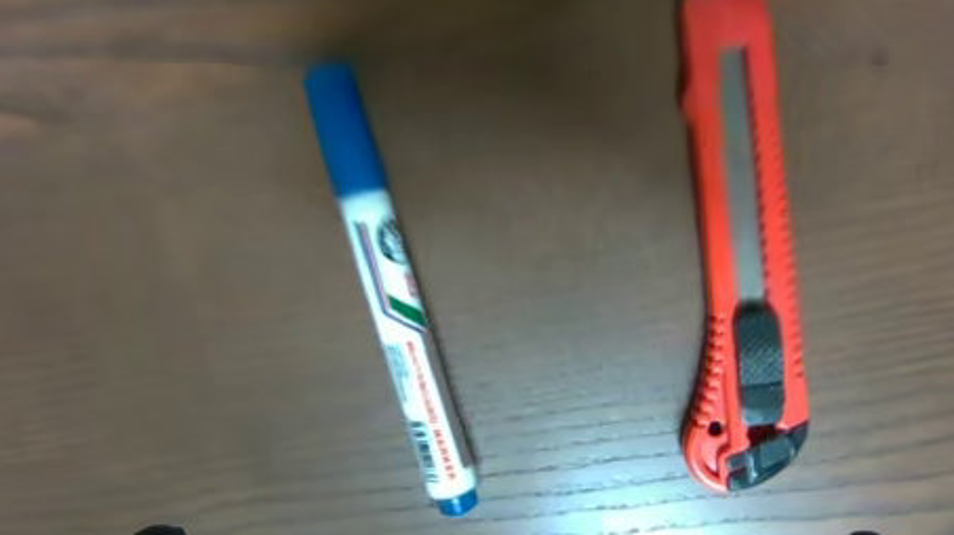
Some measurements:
From the lens, the blue marker at (390,327) is about 19.9 cm away.
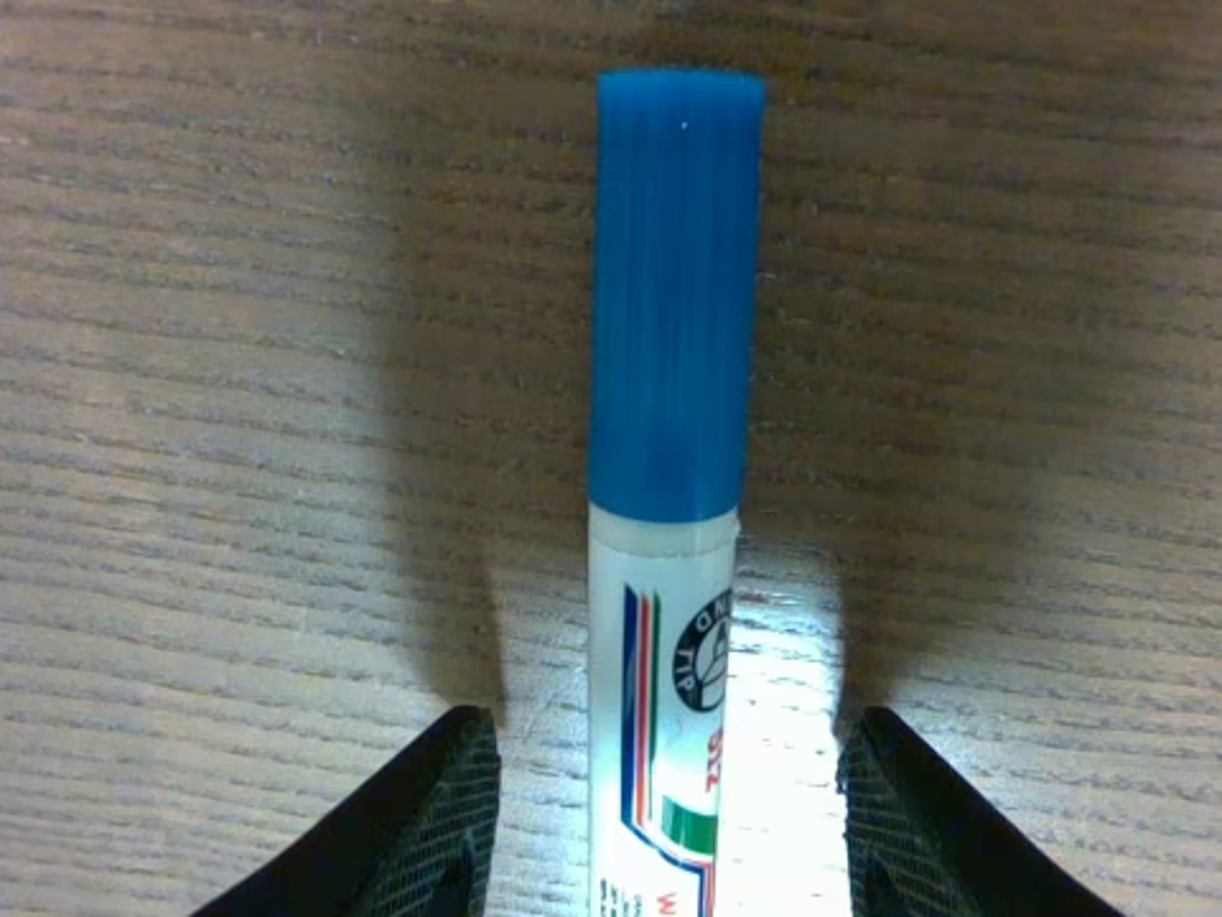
From the lens, the blue cap at (678,383) is about 7.3 cm away.
